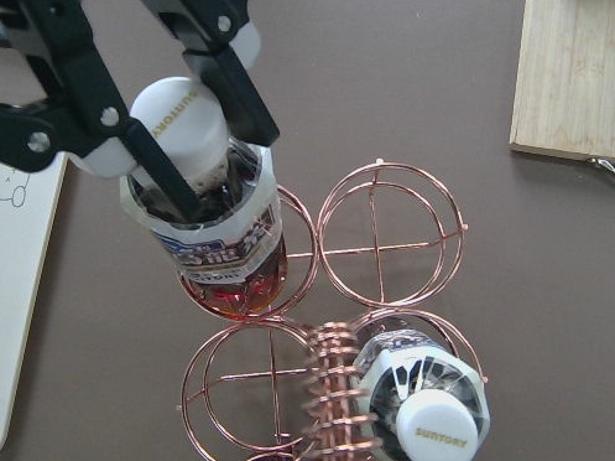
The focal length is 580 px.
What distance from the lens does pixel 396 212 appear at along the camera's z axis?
472 mm

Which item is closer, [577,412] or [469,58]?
[577,412]

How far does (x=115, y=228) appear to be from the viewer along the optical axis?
492mm

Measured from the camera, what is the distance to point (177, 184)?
0.15m

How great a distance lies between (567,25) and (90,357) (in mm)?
481

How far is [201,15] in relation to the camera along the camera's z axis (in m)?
0.14

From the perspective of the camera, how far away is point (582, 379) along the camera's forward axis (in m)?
0.44

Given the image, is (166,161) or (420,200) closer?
(166,161)

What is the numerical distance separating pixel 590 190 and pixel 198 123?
394 mm

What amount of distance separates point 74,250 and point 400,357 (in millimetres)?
314

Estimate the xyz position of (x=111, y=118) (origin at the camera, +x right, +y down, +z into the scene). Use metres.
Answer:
(-0.046, -0.026, 0.132)

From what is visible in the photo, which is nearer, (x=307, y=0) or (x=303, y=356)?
(x=303, y=356)

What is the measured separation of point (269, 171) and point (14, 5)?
0.11 metres

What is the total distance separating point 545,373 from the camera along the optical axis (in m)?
0.44

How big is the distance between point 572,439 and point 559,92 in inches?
10.57

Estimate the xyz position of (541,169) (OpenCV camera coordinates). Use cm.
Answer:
(18.9, -5.0, 46.8)

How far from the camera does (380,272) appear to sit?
1.520ft

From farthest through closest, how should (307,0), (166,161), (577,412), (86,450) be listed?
(307,0), (86,450), (577,412), (166,161)

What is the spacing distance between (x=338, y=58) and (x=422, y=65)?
0.239ft

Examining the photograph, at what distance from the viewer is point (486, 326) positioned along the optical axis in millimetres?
451

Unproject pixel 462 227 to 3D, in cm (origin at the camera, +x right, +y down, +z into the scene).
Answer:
(12.1, -0.3, 45.1)

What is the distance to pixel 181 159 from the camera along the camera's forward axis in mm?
168

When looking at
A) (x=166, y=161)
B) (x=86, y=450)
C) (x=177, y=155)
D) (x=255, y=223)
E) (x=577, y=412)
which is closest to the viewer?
(x=166, y=161)
